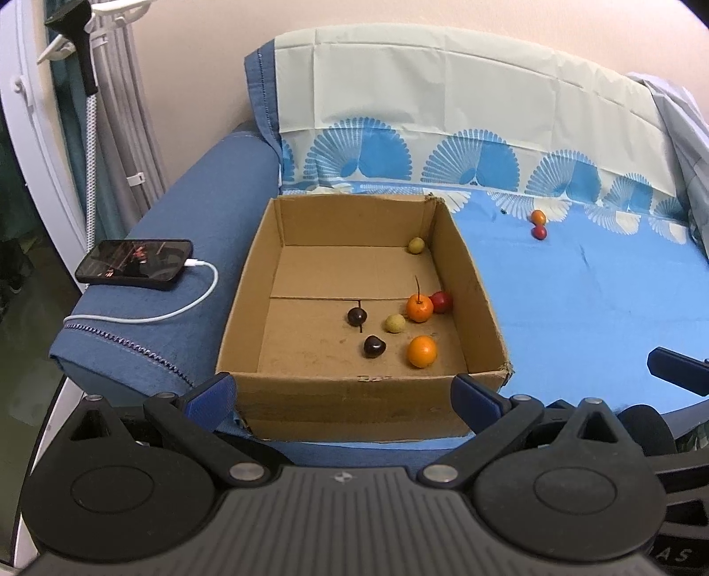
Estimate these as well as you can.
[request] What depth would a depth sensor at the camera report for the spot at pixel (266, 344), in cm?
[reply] 43 cm
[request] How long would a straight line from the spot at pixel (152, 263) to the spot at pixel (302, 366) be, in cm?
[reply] 22 cm
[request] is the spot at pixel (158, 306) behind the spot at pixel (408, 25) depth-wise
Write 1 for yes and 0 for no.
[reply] 0
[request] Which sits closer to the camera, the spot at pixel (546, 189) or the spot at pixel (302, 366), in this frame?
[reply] the spot at pixel (302, 366)
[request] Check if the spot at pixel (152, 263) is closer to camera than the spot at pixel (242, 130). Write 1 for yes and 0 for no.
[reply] 1
